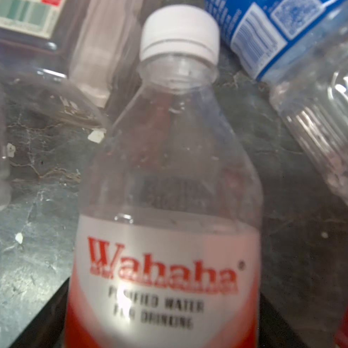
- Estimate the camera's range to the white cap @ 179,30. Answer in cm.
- Maybe 8.1 cm.
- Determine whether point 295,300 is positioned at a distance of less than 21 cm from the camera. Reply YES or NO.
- YES.
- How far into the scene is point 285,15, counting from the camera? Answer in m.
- Looks like 0.081 m.
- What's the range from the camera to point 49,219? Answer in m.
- I'd say 0.121 m.
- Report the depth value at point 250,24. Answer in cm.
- Somewhere near 9.0 cm.
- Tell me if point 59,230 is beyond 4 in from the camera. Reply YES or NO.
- YES.
